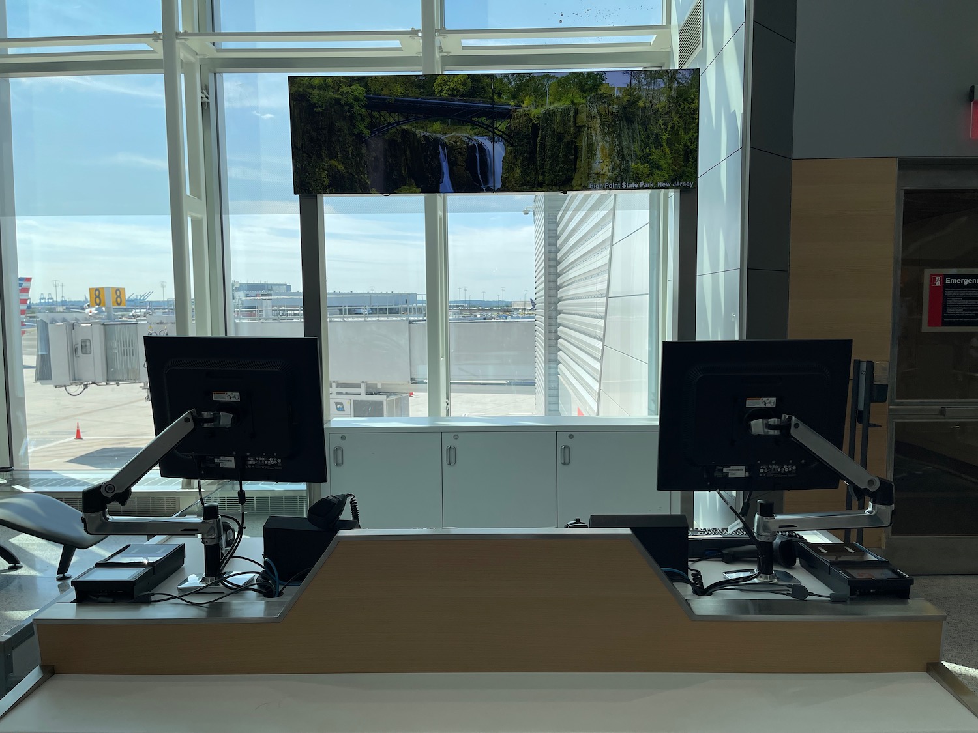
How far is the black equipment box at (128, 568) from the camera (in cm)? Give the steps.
Endpoints: (80, 601), (180, 544)
True size: about 30.0 cm
Size in the image = sqrt((180 - 80)^2 + (601 - 544)^2) = 115 px
Focal length: about 630 px
Depth = focal length * true size / size in the image = 630 * 30.0 / 115 = 164.3 cm
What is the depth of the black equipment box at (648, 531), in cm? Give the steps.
Endpoints: (589, 526), (689, 528)
True size: about 26.8 cm
Size in the image = sqrt((689 - 589)^2 + (528 - 526)^2) = 100 px
Depth = focal length * true size / size in the image = 630 * 26.8 / 100 = 168.8 cm
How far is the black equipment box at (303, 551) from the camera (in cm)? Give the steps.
Endpoints: (263, 527), (359, 527)
True size: about 26.4 cm
Size in the image = 359 - 263 = 96 px
Depth = focal length * true size / size in the image = 630 * 26.4 / 96 = 173.2 cm
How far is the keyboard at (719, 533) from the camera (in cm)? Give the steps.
Endpoints: (688, 536), (749, 536)
True size: about 20.7 cm
Size in the image = 749 - 688 = 61 px
Depth = focal length * true size / size in the image = 630 * 20.7 / 61 = 213.8 cm
